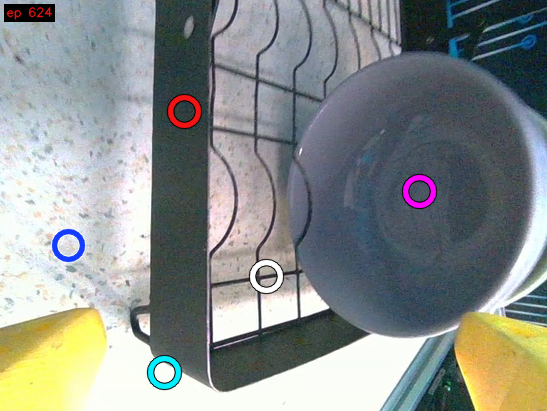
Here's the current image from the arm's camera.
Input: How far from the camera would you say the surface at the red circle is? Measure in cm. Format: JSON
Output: {"estimate_cm": 15.0}
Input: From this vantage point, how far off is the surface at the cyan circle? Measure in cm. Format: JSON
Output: {"estimate_cm": 20.1}
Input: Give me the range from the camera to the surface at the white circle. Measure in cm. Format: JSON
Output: {"estimate_cm": 25.6}
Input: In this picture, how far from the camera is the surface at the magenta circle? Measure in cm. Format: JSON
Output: {"estimate_cm": 22.4}
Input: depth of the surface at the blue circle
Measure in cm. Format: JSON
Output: {"estimate_cm": 17.1}
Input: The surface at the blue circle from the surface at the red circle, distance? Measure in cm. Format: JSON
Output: {"estimate_cm": 8.8}
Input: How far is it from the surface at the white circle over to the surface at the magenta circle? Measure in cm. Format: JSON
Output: {"estimate_cm": 11.9}
